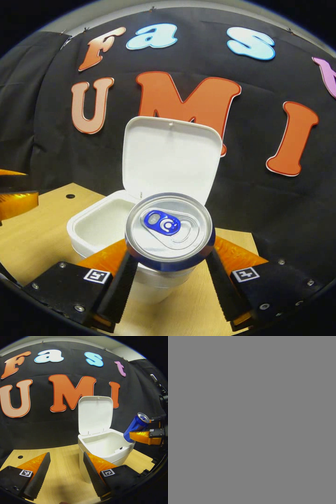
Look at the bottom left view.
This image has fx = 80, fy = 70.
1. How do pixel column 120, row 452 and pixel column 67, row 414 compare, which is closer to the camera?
pixel column 120, row 452
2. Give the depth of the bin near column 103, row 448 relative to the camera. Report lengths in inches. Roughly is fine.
18 inches
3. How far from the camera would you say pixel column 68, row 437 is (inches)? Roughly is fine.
27 inches
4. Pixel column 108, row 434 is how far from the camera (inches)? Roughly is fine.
17 inches
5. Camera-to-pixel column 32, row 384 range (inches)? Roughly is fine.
15 inches
